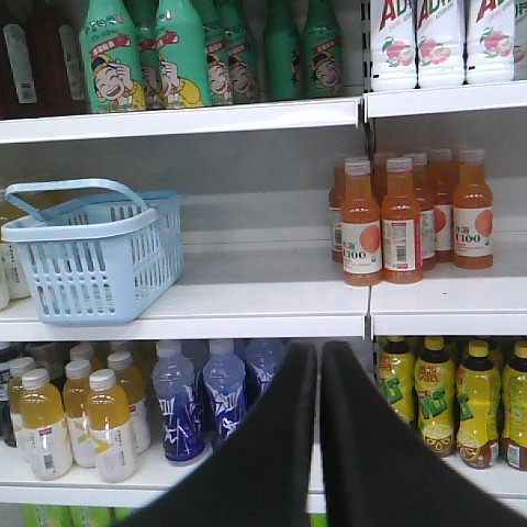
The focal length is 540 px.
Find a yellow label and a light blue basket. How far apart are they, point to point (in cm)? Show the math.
Yellow label: pixel (433, 378), depth ≈ 86.3 cm
Light blue basket: pixel (101, 255), depth ≈ 74.3 cm
Offset across the image ≈ 51.6 cm
Depth offset = 86.3 − 74.3 = 12.0 cm
Total distance = √(offset across the image² + depth offset²) = √(51.6² + 12.0²) = 53.0 cm
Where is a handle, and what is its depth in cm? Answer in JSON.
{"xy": [93, 181], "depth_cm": 72.9}
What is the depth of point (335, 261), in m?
1.00
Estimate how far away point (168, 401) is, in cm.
90.6
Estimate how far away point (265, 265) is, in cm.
100.6
